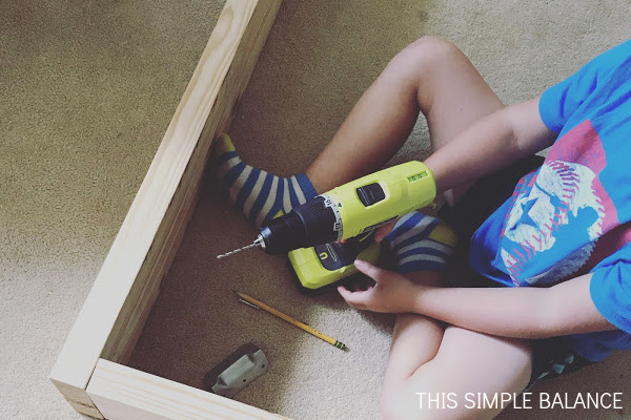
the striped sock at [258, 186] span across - 0.06 m.
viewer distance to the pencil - 1.36 m.
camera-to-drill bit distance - 1.22 m.
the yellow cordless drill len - 0.27 m.
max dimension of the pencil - 0.17 m.
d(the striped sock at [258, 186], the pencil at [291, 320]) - 0.19 m.
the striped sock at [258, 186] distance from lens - 1.37 m.
